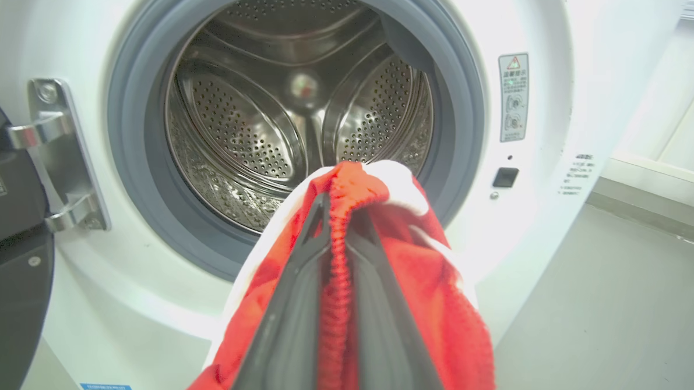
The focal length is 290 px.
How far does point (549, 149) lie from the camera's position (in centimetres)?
27.6

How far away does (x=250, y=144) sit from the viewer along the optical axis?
25.19 inches

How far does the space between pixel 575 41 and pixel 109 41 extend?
357 millimetres

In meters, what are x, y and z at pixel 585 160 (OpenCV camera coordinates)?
(0.235, -0.034, 0.278)

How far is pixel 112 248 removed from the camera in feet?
0.94

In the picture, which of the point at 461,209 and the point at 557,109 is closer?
the point at 557,109

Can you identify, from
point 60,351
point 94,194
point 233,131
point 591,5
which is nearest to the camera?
point 591,5

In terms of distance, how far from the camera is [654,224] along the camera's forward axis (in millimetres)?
1208

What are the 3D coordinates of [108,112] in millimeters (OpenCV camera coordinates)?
(-192, -66, 220)

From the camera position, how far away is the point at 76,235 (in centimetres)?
26.7

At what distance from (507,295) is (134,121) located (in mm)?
452

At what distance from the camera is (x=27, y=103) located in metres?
0.20

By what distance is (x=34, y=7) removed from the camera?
0.573 feet

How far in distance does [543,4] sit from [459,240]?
0.24m

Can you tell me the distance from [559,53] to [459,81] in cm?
8.5

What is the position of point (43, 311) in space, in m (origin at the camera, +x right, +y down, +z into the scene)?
(-0.258, 0.099, 0.228)

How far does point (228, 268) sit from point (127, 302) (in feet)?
0.37

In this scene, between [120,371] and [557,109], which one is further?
[120,371]

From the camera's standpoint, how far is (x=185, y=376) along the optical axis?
1.265 feet

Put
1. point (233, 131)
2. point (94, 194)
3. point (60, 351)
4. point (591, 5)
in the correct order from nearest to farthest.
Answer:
point (591, 5) → point (94, 194) → point (60, 351) → point (233, 131)

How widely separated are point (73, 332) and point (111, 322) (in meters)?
0.05

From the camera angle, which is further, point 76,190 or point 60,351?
point 60,351

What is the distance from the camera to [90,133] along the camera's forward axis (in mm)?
228
